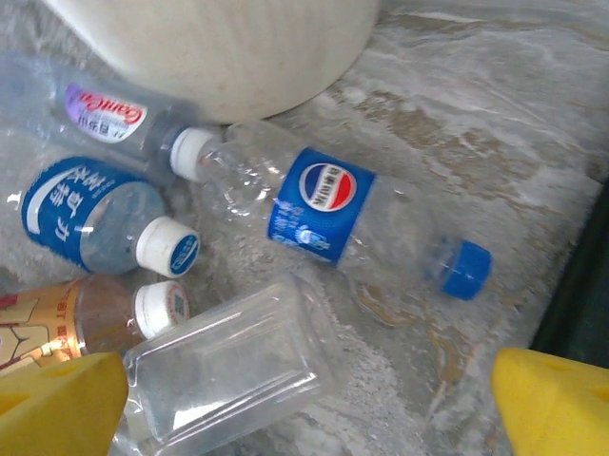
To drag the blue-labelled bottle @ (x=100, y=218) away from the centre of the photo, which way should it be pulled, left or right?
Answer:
Left
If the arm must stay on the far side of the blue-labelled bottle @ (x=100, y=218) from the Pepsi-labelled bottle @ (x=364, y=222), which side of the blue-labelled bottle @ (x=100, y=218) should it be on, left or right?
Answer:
Left
